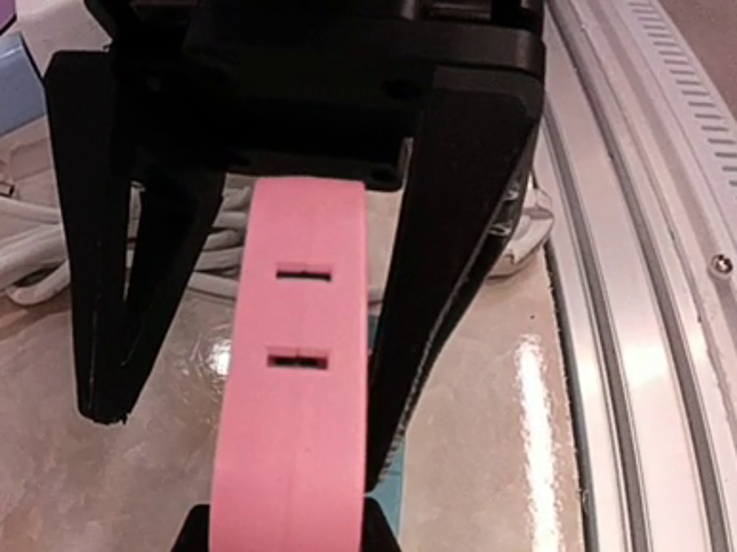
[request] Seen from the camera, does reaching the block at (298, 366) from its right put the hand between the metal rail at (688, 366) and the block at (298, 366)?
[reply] yes
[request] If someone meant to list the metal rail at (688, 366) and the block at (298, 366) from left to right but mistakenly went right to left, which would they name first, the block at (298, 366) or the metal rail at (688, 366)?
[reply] the metal rail
